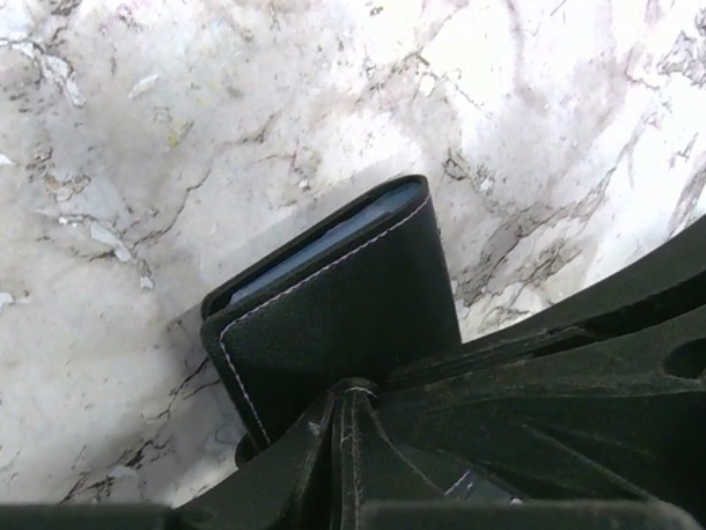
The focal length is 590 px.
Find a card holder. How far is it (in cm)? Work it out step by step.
Pixel: (337, 311)
Endpoints: (300, 236), (377, 382)
Size in the image = √((377 − 300)² + (382 − 236)²) = 165 px
True size ≈ 4.5 cm
Distance from the camera = focal length × true size ÷ size in the image = 590 × 4.5 ÷ 165 = 16.1 cm
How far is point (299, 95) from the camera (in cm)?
14.2
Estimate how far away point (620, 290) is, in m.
0.13
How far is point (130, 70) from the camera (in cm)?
11.5
